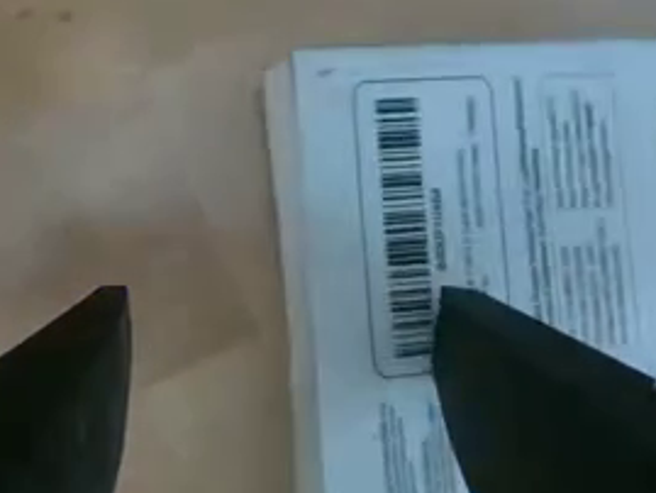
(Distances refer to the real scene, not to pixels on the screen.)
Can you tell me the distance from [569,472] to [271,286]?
0.050m

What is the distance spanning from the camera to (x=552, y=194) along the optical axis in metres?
0.129

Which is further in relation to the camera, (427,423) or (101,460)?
(427,423)

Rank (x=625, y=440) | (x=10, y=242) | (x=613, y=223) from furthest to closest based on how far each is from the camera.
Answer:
(x=613, y=223)
(x=10, y=242)
(x=625, y=440)

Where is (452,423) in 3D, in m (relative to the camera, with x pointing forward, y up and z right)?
(0.114, -0.024, 0.017)

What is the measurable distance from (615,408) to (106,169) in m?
0.073

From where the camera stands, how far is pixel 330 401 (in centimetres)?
11.9

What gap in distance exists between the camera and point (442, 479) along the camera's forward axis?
0.124 m

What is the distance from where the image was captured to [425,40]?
127 mm

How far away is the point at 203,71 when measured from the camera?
0.386 feet

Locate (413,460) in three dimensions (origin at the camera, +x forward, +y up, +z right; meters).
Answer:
(0.122, -0.031, 0.012)

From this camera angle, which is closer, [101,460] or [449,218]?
[101,460]

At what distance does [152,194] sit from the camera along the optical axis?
115mm

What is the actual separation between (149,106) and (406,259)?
4.5 centimetres

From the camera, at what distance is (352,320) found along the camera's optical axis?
0.393ft

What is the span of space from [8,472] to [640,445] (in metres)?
0.053

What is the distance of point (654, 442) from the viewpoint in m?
0.072

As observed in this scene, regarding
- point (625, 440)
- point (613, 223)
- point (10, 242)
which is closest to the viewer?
point (625, 440)

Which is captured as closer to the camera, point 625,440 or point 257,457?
point 625,440

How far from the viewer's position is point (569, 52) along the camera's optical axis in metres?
0.131

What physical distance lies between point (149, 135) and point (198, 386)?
38mm

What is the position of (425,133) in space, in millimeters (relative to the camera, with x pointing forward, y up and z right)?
(123, 17, 14)
